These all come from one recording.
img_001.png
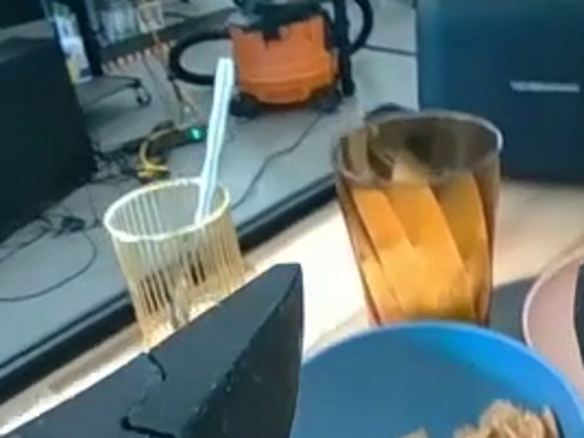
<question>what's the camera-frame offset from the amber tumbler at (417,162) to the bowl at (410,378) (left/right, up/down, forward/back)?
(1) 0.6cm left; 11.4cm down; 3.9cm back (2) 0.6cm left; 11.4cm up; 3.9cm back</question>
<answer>(1) 0.6cm left; 11.4cm down; 3.9cm back</answer>
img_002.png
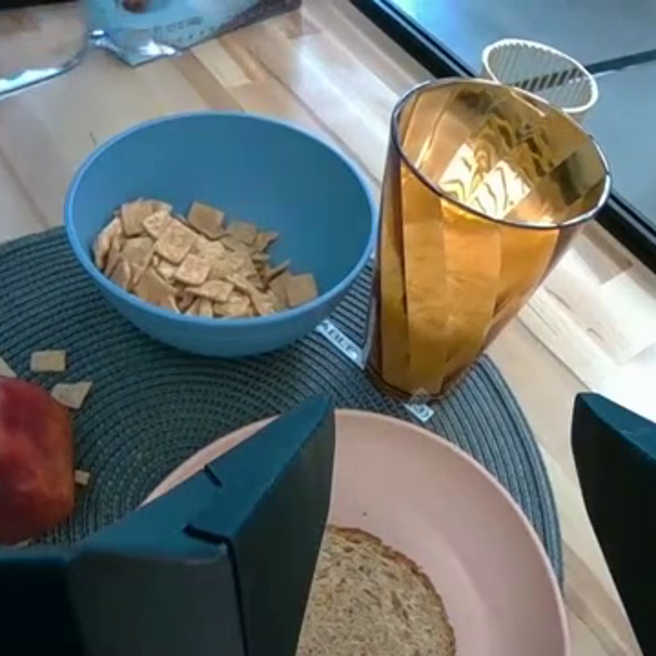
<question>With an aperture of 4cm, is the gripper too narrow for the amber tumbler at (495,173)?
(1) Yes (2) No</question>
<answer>(1) Yes</answer>
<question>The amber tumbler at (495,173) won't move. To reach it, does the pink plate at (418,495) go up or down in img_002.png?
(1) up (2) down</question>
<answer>(1) up</answer>
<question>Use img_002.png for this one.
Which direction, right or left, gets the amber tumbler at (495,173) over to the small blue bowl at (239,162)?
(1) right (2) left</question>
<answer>(2) left</answer>
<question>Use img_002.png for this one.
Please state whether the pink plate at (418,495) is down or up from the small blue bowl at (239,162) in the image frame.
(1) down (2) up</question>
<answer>(1) down</answer>
